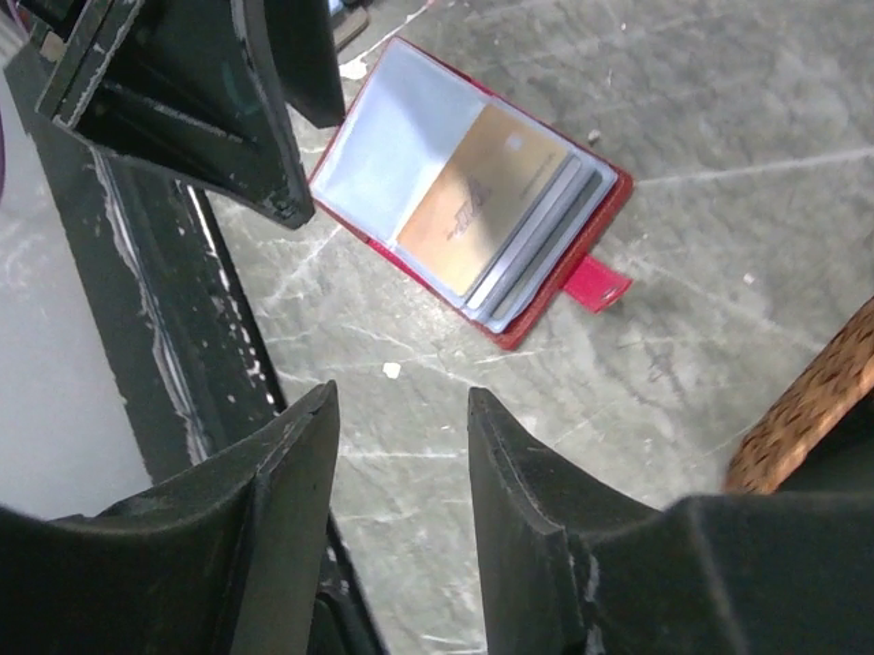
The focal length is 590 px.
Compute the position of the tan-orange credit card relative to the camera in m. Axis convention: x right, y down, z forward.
[0.039, -0.079, 0.291]
